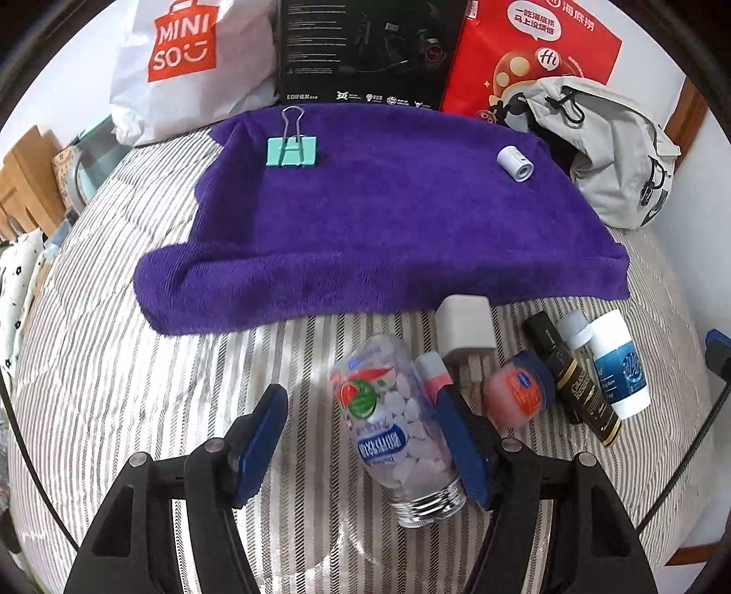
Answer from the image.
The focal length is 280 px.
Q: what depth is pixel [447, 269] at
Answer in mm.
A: 136 millimeters.
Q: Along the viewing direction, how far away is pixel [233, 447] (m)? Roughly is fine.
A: 0.07 meters.
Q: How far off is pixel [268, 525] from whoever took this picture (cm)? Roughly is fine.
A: 10 centimeters.
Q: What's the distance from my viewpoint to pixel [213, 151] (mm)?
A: 233 millimeters.
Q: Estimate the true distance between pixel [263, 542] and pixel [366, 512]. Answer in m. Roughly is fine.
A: 0.05 meters.
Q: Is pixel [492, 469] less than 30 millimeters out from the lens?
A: No.
